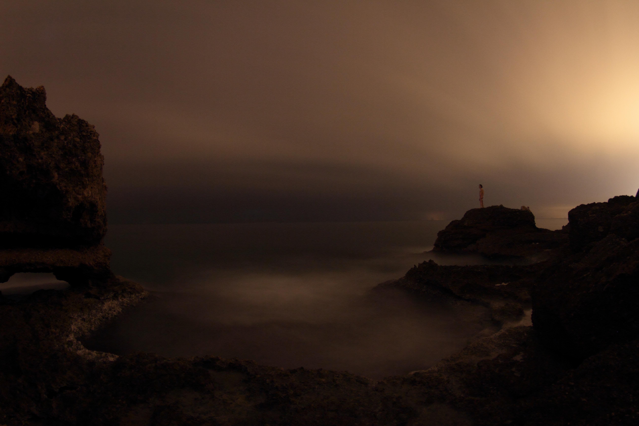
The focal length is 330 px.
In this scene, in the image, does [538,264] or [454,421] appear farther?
[538,264]

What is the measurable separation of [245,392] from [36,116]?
11.0 meters

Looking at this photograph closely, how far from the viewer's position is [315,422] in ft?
18.7

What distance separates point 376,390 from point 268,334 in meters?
6.05

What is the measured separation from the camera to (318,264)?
102ft

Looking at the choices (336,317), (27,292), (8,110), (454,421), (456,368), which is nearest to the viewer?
(454,421)

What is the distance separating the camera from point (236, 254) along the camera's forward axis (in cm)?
4012

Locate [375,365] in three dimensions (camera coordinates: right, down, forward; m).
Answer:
(1.55, 4.20, 8.95)

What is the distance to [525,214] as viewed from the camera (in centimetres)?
2789

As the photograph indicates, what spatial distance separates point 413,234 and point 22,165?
3040 inches

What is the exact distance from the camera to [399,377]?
7.40 m

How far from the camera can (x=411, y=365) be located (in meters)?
8.91

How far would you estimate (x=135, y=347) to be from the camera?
10.8m

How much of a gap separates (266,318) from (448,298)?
316 inches

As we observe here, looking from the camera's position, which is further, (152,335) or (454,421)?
(152,335)

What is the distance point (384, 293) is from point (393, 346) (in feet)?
21.9

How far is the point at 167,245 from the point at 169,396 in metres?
51.5

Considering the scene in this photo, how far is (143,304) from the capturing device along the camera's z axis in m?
15.1

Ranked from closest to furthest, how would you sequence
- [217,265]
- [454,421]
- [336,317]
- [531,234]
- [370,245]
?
1. [454,421]
2. [336,317]
3. [531,234]
4. [217,265]
5. [370,245]

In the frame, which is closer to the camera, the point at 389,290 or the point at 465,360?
the point at 465,360

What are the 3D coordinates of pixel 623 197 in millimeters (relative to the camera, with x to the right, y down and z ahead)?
(11792, -610, 12641)

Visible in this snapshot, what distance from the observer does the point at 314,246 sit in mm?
50594

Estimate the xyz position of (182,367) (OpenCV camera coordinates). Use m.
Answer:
(-3.04, 3.43, 7.23)
